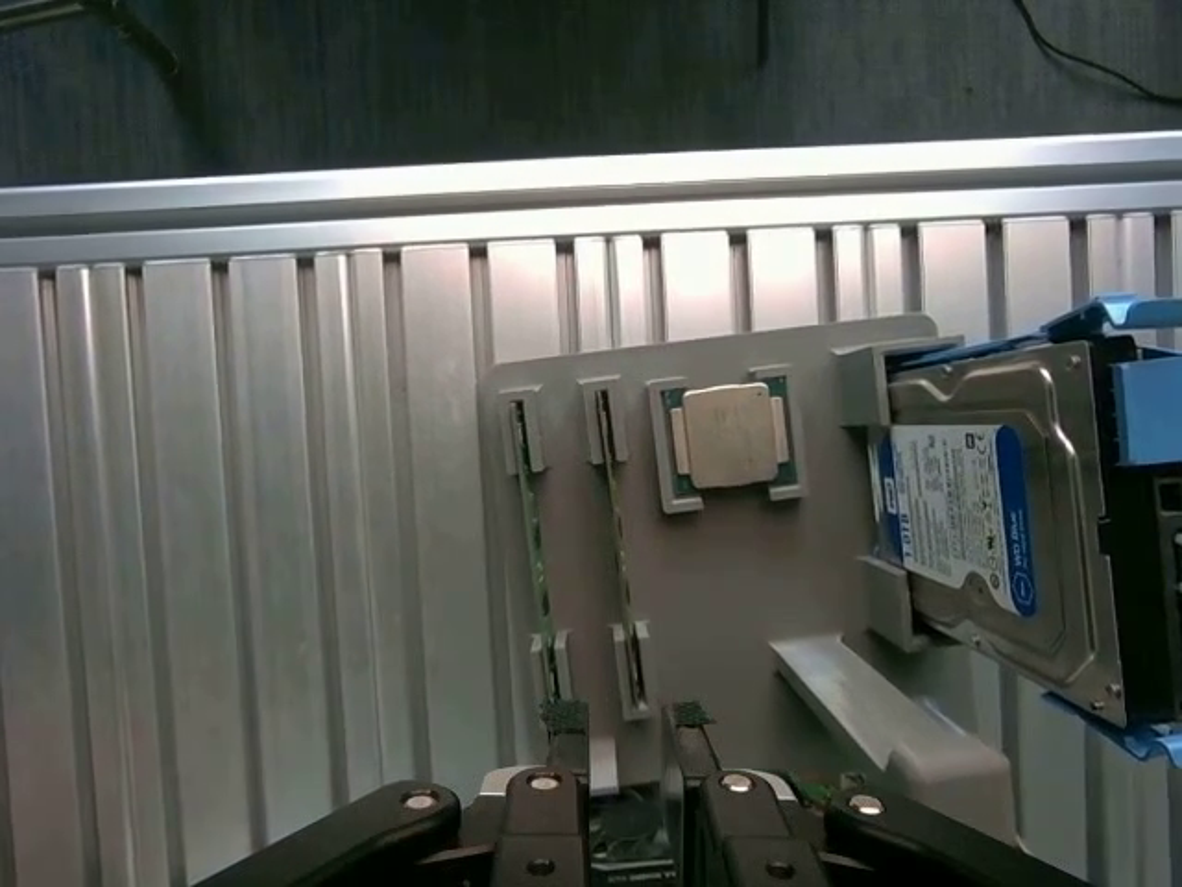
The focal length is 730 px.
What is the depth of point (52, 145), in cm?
117.6
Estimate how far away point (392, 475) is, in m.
0.34
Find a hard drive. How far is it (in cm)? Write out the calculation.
Location: (1037, 546)
Opposite edges: (1014, 349), (1049, 687)
Apparent size = √((1049 - 1014)² + (687 - 349)²) = 340 px
Actual size ≈ 10.0 cm
Depth = focal length · actual size / apparent size = 730 · 10.0 / 340 = 21.5 cm
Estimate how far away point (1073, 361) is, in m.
0.19
